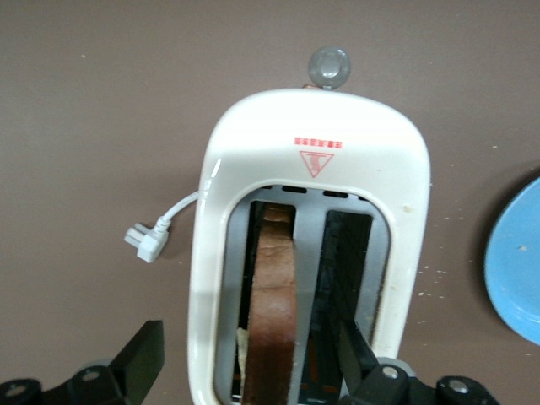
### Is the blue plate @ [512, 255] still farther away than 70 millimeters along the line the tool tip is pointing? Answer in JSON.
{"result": true}

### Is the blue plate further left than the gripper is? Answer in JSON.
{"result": false}

